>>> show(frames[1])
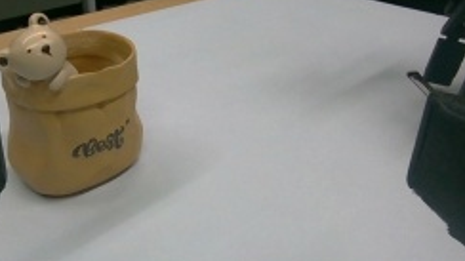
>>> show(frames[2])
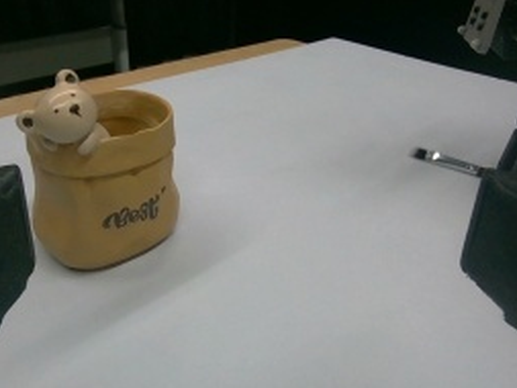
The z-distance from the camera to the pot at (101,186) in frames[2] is 22.2 cm.
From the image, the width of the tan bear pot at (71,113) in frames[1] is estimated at 7.2 cm.
